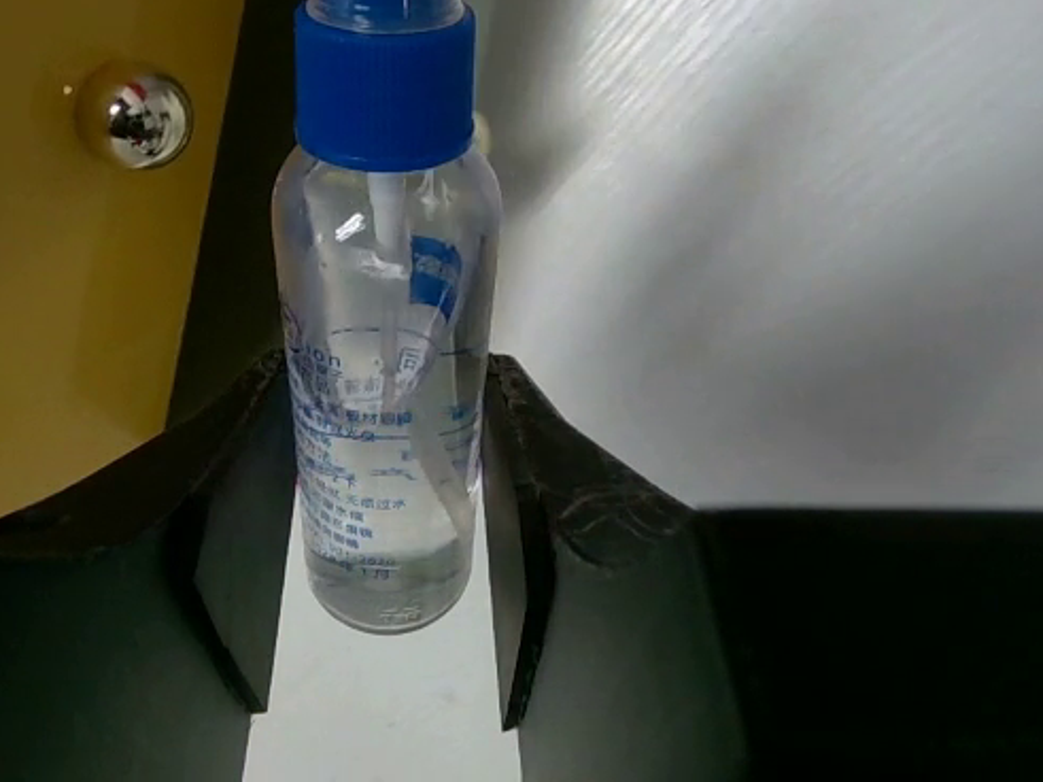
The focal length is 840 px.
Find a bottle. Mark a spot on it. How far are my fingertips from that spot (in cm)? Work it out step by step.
Where the fingertips would meet: at (391, 374), depth ~ 14.9 cm
Bottle: at (387, 213), depth ~ 10.6 cm
Ahead = object depth - fingertip depth = 10.6 - 14.9 = -4.3 cm
Right of the fingertips ~ 0.1 cm
Down from the fingertips ~ -2.5 cm
Total distance = sqrt(ahead**2 + right**2 + down**2) = sqrt((-4.3)**2 + 0.1**2 + (-2.5)**2) = 5.0 cm
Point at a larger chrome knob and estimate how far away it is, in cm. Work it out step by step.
Pixel: (132, 111)
Opposite edges: (77, 116), (192, 116)
Apparent span = 192 - 77 = 115 px
Physical span ~ 2.2 cm
Depth = focal length * physical span / apparent span = 840 * 2.2 / 115 = 16.1 cm
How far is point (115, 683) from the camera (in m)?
0.063
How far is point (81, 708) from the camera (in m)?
0.061
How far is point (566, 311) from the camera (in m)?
0.285
